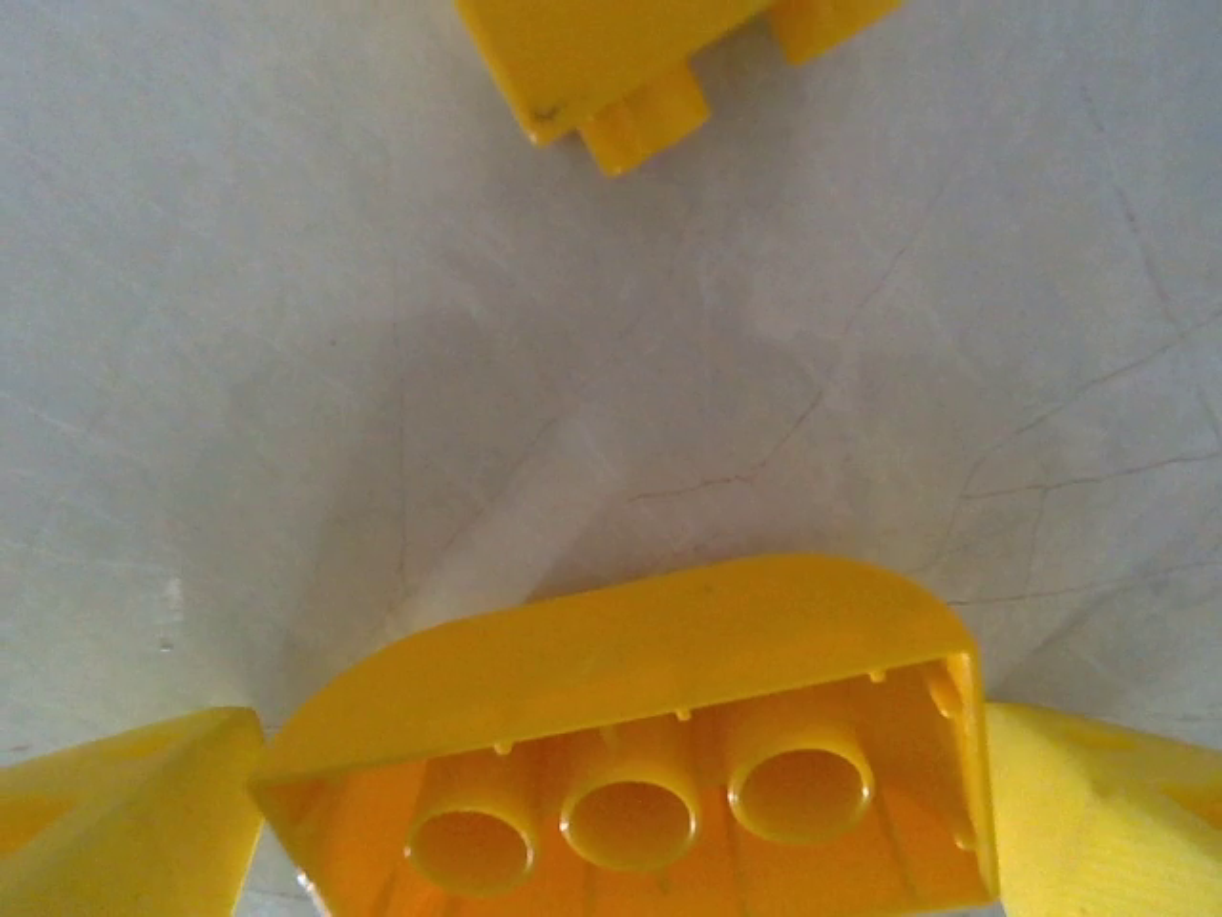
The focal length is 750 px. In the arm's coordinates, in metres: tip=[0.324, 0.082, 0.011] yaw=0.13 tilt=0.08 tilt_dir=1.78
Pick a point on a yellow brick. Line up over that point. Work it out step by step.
Yellow brick: pixel (631, 669)
Where the gripper would land: (614, 744)
Offset right in the image ≈ 0.002 m
Offset up in the image ≈ 0.023 m
Image right, in the arm's axes = (cos(yaw), sin(yaw)) = (cos(0.13), sin(0.13)) = (0.992, 0.130)
Image up, in the arm's axes = (-sin(yaw), cos(yaw)) = (-0.130, 0.992)
Move = offset right × image right + offset up × image up = 0.002 × (0.992, 0.130) + 0.023 × (-0.130, 0.992) = (-0.001, 0.023) m
Target = tip + move = (0.324, 0.082) + (-0.001, 0.023) = (0.323, 0.105) m
Length of the move = √((-0.001)² + 0.023²) = 0.023 m
Already lined up (within 0.02 m)? 0.023 ≥ 0.02, so no
